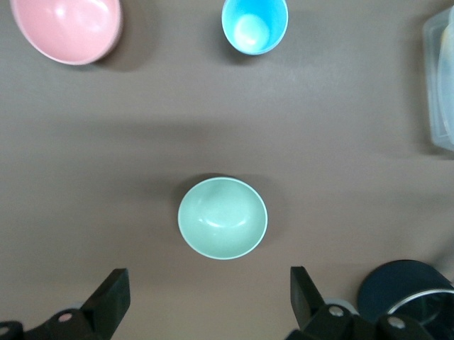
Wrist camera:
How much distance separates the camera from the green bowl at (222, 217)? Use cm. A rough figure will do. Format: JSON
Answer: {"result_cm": 46}
